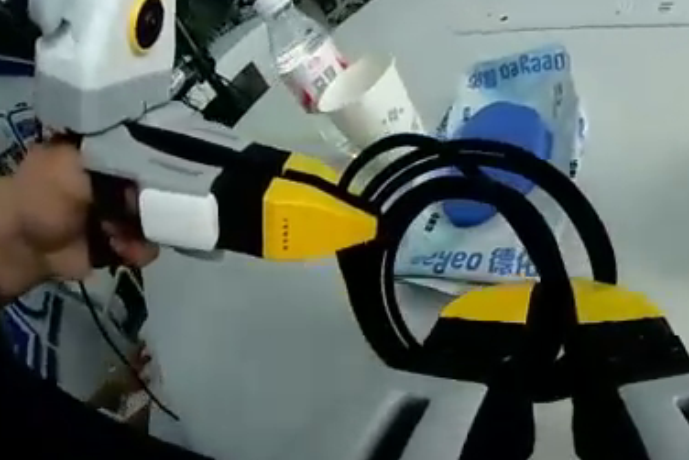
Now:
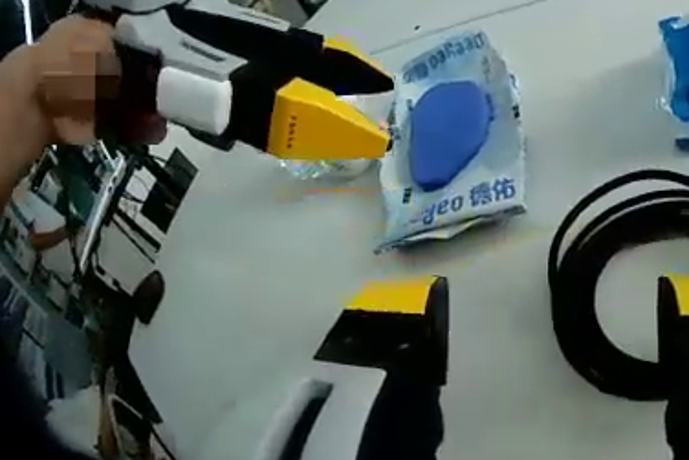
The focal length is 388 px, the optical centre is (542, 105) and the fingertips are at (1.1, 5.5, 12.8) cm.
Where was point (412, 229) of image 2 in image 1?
[421, 270]
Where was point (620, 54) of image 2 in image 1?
out of view
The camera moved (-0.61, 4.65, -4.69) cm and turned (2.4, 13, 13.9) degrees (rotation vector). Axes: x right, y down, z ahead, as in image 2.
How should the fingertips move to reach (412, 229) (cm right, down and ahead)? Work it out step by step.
Match in image 1: (421, 270)
Lens distortion: too large to triangulate
Depth by eye ≈ 24.2 cm
Right of the camera ≈ -8.8 cm
Down from the camera ≈ 8.4 cm
From the fingertips = (right, down, depth) - fingertips = (-8.8, 8.4, 24.2) - (1.1, 5.5, 12.8) = (-9.9, 2.9, 11.4) cm
Would the fingertips close on that exact spot? no
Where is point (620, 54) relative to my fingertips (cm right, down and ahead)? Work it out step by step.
Match in image 1: out of view, so can't triangulate
Depth by eye ≈ 33.3 cm
Right of the camera ≈ 6.8 cm
Down from the camera ≈ -4.5 cm
From the fingertips = (right, down, depth) - fingertips = (6.8, -4.5, 33.3) - (1.1, 5.5, 12.8) = (5.7, -10.0, 20.5) cm
Would the fingertips close on that exact spot? no
